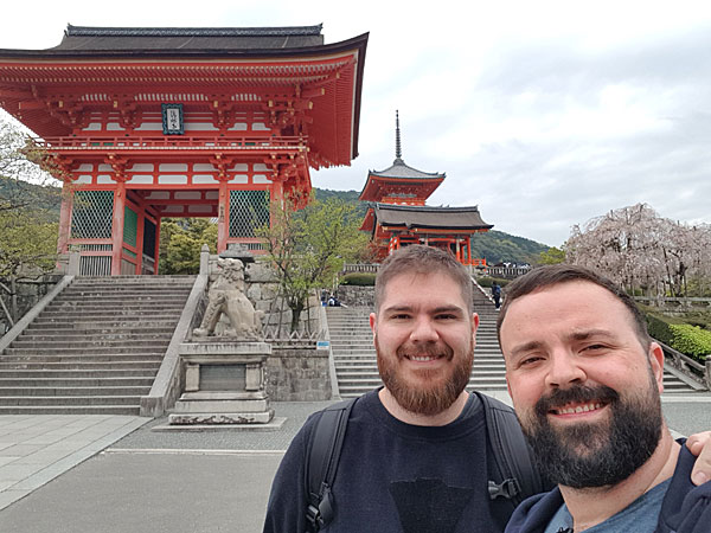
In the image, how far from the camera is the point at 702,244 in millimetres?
22422

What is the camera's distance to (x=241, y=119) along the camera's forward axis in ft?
54.8

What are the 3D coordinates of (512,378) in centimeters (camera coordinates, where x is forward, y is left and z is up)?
(114, -42, -30)

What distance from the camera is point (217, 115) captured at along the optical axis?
53.9 feet

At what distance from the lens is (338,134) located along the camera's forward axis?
67.3 feet

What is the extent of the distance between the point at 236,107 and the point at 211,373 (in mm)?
12061

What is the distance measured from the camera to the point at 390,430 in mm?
1479

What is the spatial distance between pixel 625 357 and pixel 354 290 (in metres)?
21.6

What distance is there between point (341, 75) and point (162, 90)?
21.8ft

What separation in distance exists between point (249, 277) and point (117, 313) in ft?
12.6

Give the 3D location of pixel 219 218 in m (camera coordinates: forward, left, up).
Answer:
(15.51, 4.90, 1.73)

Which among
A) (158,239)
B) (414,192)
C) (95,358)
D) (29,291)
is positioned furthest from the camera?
(414,192)

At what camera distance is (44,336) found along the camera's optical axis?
35.7 feet

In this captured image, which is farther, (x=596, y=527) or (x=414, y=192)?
(x=414, y=192)

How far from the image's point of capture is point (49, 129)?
61.0 ft

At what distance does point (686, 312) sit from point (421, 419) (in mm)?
21780

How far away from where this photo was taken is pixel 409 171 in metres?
40.5

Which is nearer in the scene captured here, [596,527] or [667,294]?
[596,527]

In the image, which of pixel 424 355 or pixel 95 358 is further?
pixel 95 358

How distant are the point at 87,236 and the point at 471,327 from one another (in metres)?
17.0

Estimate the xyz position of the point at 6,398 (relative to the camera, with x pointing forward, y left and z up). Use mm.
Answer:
(8664, 7042, -2666)

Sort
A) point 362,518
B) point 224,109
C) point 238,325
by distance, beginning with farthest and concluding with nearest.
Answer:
point 224,109 > point 238,325 > point 362,518

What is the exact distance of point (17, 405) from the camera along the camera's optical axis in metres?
8.55
